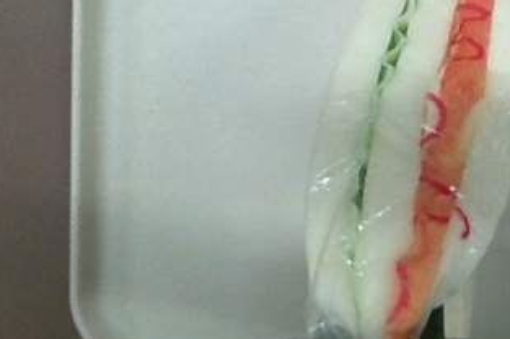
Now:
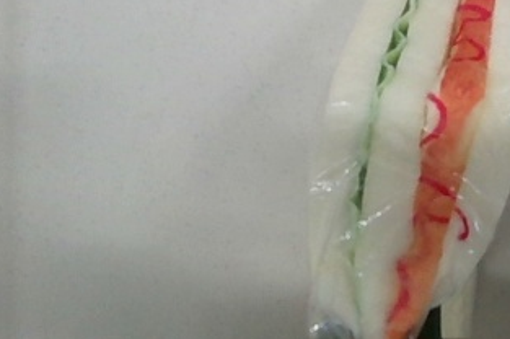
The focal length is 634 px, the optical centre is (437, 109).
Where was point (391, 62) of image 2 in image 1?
moved
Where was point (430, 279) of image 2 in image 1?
moved
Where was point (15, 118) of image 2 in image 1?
[133, 67]
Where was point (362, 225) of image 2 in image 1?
moved
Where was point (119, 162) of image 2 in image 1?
[224, 107]
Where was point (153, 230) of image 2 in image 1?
[253, 166]
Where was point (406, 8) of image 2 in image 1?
moved
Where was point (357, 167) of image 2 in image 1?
moved
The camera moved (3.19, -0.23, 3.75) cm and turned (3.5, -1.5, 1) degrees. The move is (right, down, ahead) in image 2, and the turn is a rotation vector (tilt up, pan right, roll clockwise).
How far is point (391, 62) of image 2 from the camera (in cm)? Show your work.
Same point in image 1: it moved, so can't triangulate
Estimated depth ≈ 15.1 cm
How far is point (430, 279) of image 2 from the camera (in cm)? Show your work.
Same point in image 1: it moved, so can't triangulate
Estimated depth ≈ 12.8 cm
